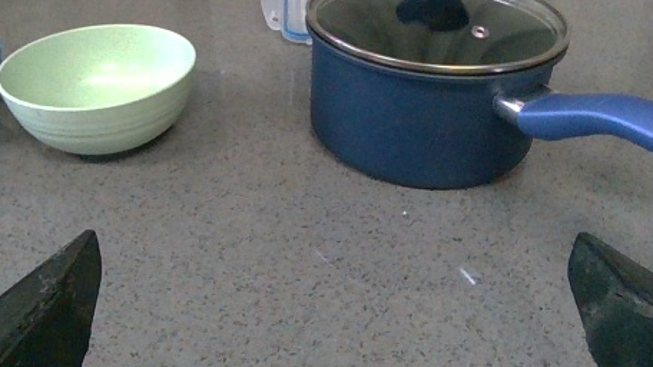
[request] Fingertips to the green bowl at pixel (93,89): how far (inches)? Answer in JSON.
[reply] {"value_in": 15}
